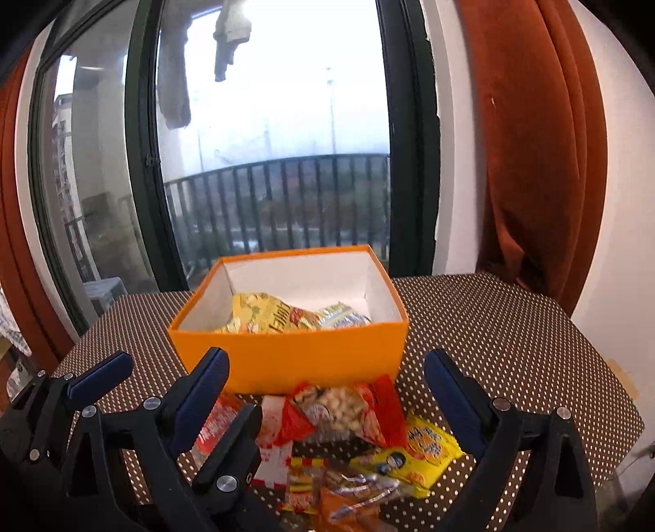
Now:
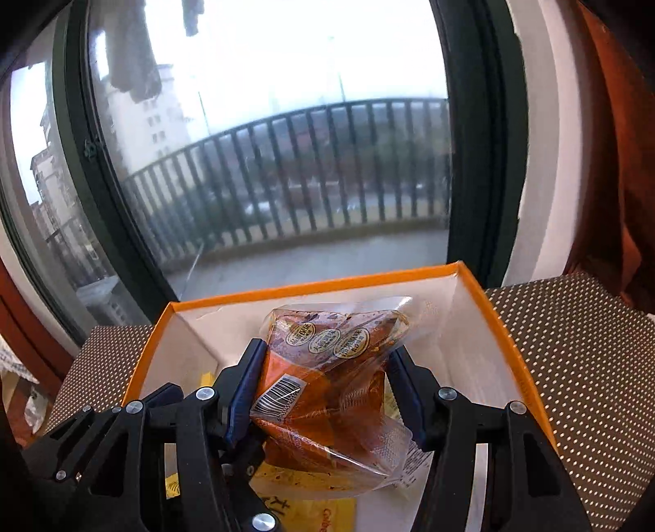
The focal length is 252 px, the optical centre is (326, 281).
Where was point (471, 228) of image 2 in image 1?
[403, 249]
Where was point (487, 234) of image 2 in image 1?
[415, 252]
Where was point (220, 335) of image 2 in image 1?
[245, 281]
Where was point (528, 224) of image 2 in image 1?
[440, 242]
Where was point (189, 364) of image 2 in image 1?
[225, 293]
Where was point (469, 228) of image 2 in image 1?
[402, 249]
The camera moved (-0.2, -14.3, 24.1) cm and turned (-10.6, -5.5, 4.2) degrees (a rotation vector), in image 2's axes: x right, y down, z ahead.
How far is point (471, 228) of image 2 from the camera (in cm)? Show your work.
Same point in image 1: (403, 249)
Lens distortion: too large to triangulate
Depth ~ 44.4 cm
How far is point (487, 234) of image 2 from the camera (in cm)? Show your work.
Same point in image 1: (415, 252)
Lens distortion: too large to triangulate
Depth ~ 43.3 cm
